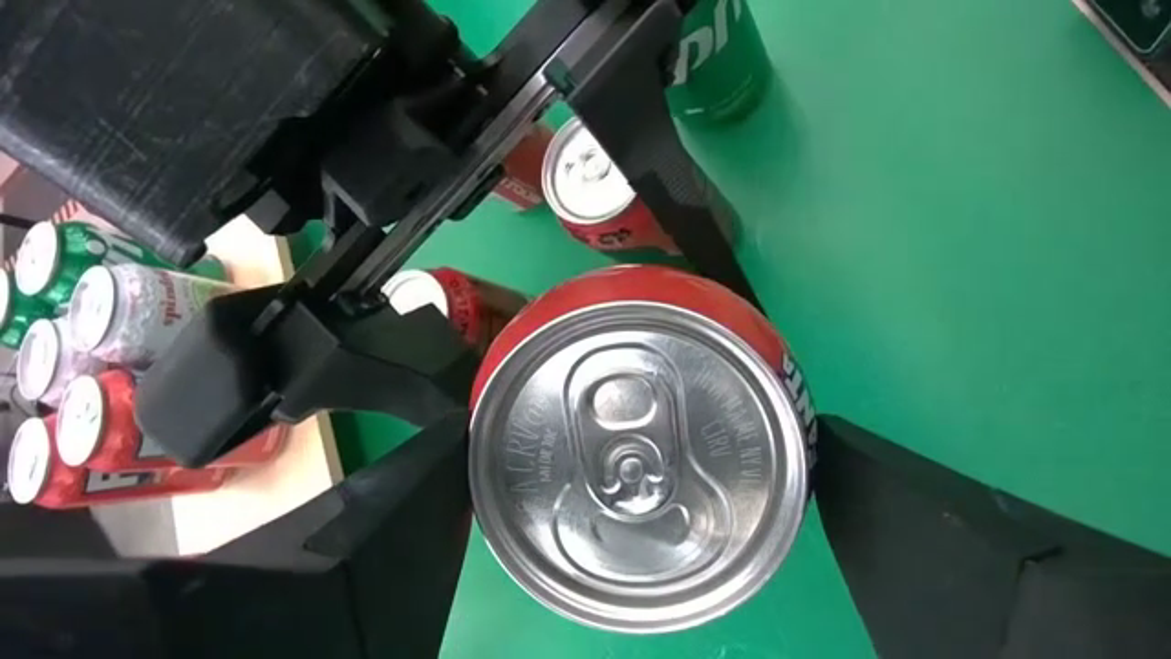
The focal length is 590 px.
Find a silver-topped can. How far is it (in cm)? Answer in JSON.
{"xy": [136, 302], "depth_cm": 36.3}
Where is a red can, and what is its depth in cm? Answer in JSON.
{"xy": [518, 189], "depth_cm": 38.4}
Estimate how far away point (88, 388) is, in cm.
35.3
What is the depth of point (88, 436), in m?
0.347
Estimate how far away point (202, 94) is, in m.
0.075
